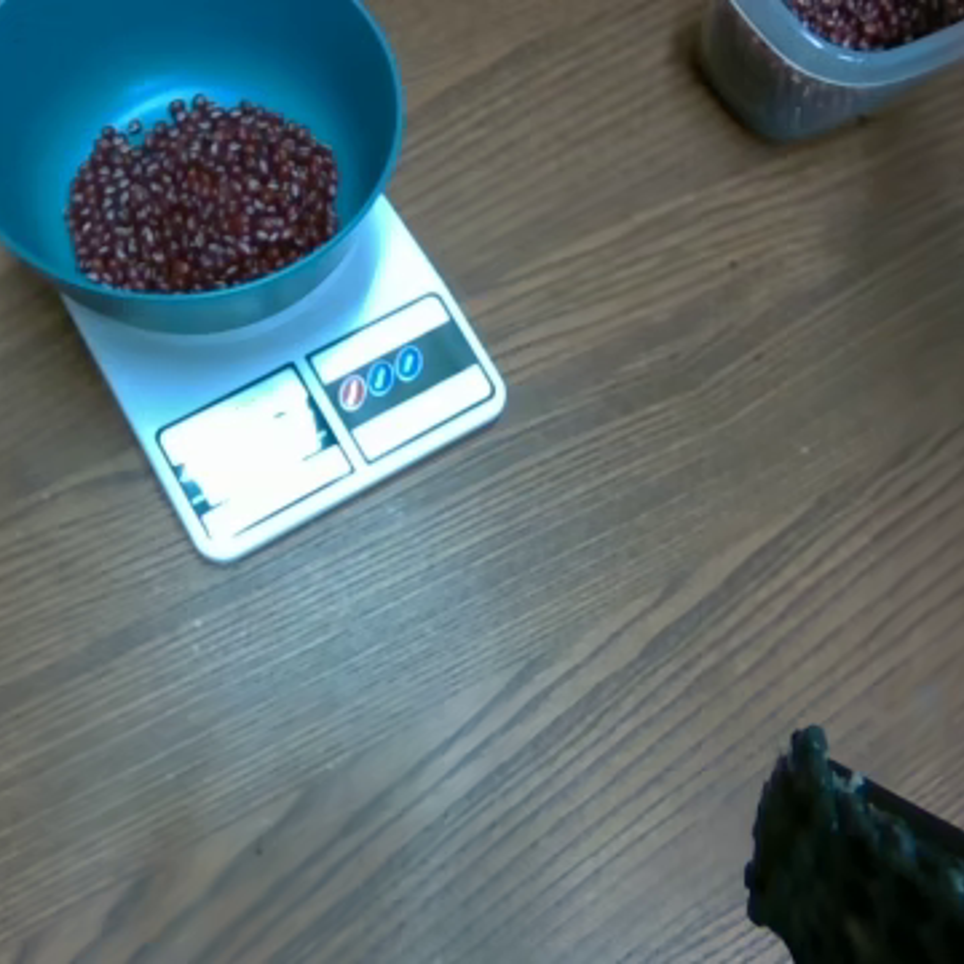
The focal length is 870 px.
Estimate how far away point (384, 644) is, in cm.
36.5
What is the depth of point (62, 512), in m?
0.376
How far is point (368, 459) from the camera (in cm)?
37.4
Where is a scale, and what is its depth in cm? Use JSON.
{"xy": [285, 411], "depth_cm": 37.4}
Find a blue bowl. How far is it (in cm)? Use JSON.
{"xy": [76, 65], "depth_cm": 36.7}
